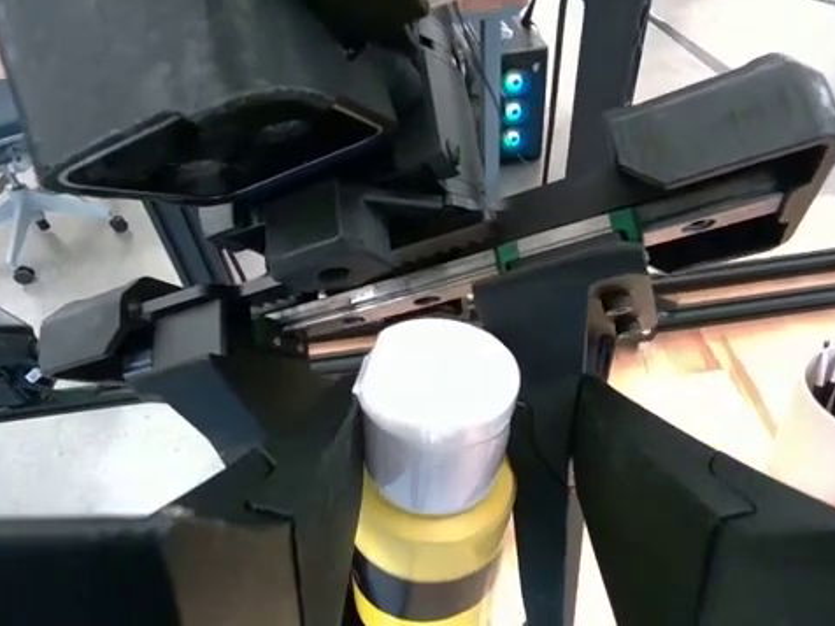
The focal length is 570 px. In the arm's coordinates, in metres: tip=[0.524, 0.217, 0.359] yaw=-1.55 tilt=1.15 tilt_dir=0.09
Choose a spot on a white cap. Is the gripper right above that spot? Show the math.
White cap: at (437, 388)
Spot straight below the gripper: (471, 404)
Gap right in the image ~ -0.004 m
Gap up in the image ~ -0.010 m, after correcting for the viewing angle (in raw pixels, the point is above the landing spot)
Image right, in the arm's axes = (cos(yaw), sin(yaw)) = (cos(-1.55), sin(-1.55)) = (0.021, -1.000)
Image up, in the arm's axes = (-sin(yaw), cos(yaw)) = (1.000, 0.021)
Move = gap right * image right + gap up * image up = -0.004 * (0.021, -1.000) + (-0.010) * (1.000, 0.021) = (-0.010, 0.004) m
New position = tip + move = (0.524, 0.217) + (-0.010, 0.004) = (0.514, 0.221) m
Length of the move = sqrt((-0.010)**2 + 0.004**2) = 0.011 m
Lined up (within 0.02 m)? 0.011 < 0.02, so yes
